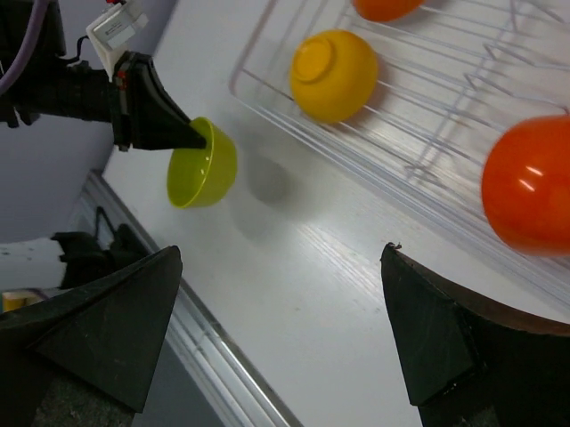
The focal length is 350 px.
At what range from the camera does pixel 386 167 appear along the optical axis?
407 mm

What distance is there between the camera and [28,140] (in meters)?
0.680

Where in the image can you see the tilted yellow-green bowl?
(203, 165)

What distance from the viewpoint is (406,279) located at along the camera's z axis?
11.5 cm

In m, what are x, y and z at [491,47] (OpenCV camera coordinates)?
(0.205, -0.169, 0.356)

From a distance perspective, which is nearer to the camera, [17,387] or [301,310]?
[17,387]

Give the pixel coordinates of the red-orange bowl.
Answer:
(530, 182)

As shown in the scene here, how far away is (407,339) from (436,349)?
25 mm

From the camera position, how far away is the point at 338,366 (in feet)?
1.360

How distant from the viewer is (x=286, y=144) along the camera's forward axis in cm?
49.3

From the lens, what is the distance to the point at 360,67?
37.9 cm

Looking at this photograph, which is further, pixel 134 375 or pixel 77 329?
pixel 134 375

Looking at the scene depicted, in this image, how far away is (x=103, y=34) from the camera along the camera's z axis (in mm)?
330

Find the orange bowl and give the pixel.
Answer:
[385,7]

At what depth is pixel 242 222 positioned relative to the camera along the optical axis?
524mm

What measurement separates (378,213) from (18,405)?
0.375 meters

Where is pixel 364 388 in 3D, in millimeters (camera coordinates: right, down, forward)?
(82, 201, 394)

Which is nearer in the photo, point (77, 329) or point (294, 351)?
point (77, 329)

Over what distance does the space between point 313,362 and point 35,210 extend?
700mm

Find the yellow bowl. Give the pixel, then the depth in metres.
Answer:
(334, 73), 0.378 metres

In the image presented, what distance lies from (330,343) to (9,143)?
0.697 metres
